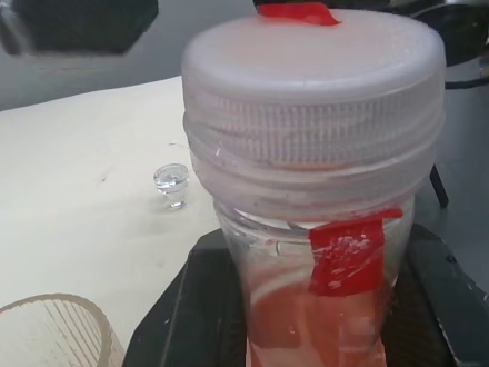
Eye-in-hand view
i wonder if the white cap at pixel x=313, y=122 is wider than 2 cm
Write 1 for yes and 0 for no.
1
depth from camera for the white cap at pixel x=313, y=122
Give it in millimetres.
52
